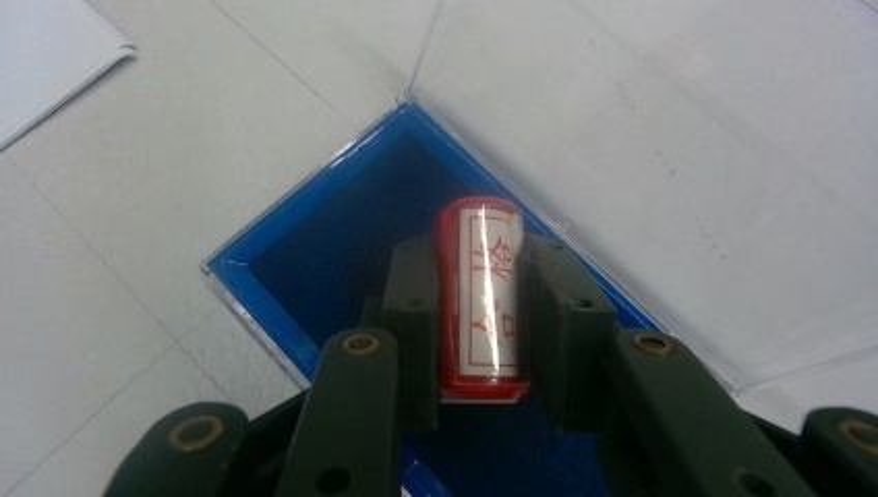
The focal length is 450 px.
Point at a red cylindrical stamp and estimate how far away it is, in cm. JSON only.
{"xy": [479, 224], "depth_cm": 9.6}
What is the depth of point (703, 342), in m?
0.152
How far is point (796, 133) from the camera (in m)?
0.177
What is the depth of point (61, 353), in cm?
13.7
